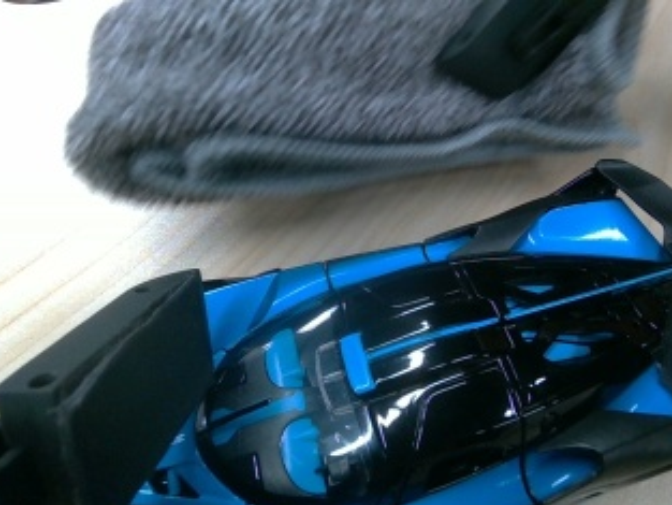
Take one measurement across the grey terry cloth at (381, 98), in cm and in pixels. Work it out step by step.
Physical span ≈ 14.2 cm
Edge pixels: (84, 98), (612, 98)
Span in the image = 612 - 84 = 528 px
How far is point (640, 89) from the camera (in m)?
0.193
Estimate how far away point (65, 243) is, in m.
0.139
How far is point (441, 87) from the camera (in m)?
0.125
